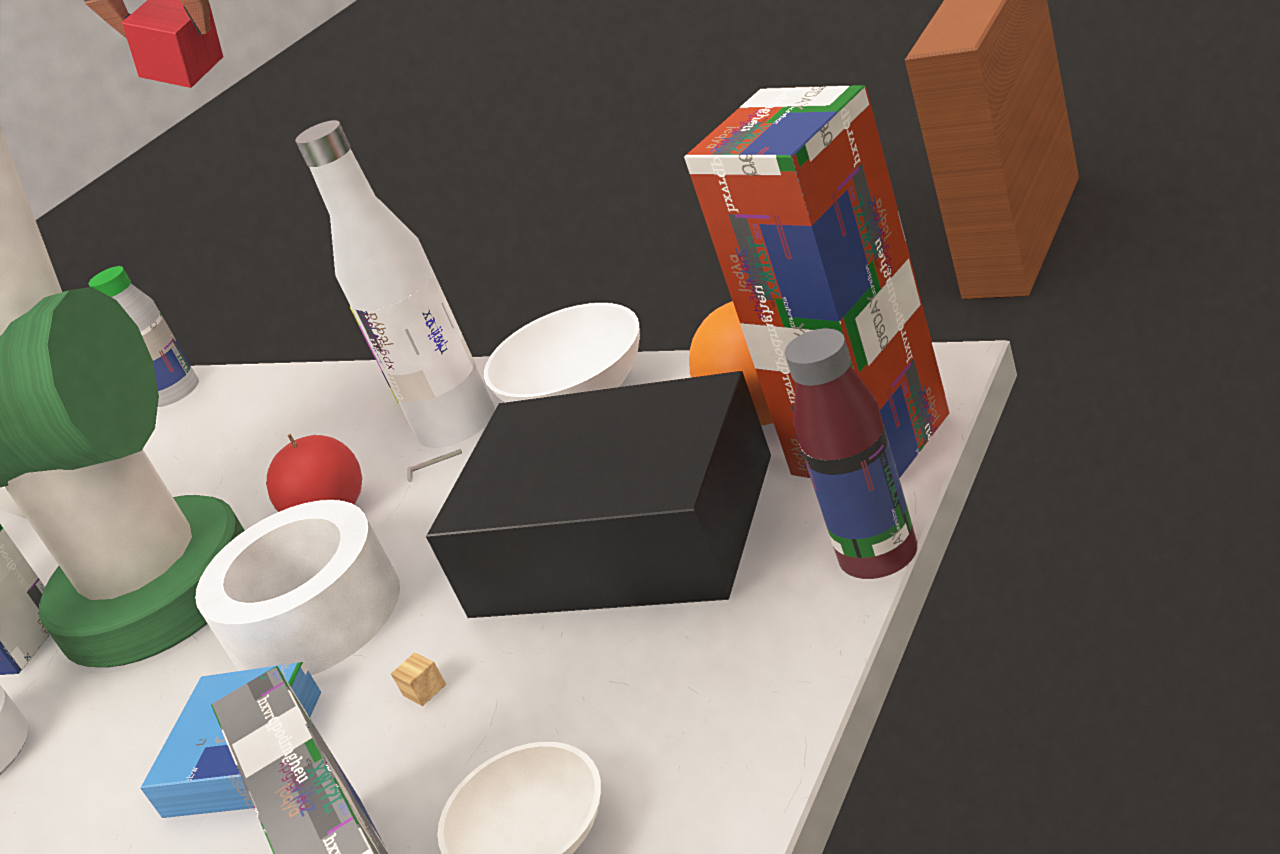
(1) Tell me how far into the scene the block at (418, 679) sits, measured from the camera. Use cm. Format: JSON
Solution: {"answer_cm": 79.9}
(2) What is the depth value of the bowl at (566, 353) in cm? Format: JSON
Solution: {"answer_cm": 105.7}
(3) Find the distance between the bottle at (397, 299) and the camera. Use cm. Format: JSON
Solution: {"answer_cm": 96.7}
(4) How far off is pixel (1232, 766) from whoever took this picture in cm? Format: JSON
Solution: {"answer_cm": 142.0}
(5) Depth reading at pixel (420, 315) in cm? Format: JSON
Solution: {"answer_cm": 97.8}
